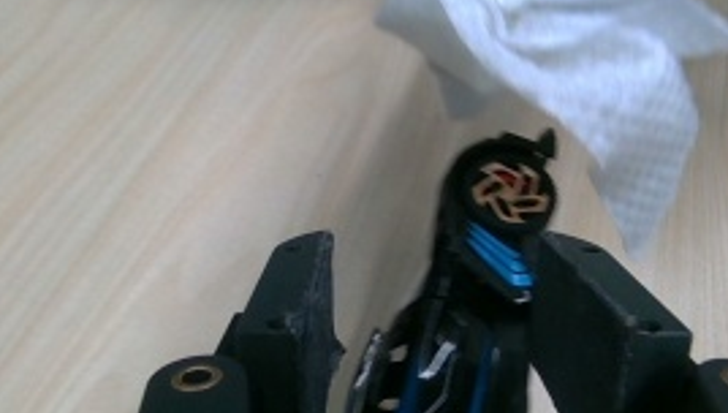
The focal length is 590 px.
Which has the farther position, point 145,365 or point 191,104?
point 191,104

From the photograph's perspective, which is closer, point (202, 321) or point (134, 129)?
point (202, 321)

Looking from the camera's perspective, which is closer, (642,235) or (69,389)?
(642,235)

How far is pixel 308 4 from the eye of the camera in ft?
0.885

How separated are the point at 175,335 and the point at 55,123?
4.06 inches

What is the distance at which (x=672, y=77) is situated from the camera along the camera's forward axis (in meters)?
0.105

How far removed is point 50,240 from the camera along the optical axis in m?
0.199

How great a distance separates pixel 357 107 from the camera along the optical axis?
23.5 cm

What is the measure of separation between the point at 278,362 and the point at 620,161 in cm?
7.5

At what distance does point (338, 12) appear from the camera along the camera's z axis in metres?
0.267

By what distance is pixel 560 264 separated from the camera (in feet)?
0.285

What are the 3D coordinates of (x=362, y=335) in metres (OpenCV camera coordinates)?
(0.000, 0.040, 0.180)

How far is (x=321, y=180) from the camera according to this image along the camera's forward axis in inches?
8.44

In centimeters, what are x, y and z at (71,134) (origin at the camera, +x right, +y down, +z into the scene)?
(-10.9, -2.7, 22.5)

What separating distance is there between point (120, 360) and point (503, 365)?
12.7 centimetres

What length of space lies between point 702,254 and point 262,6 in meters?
0.205

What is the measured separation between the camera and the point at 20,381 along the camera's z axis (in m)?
0.172
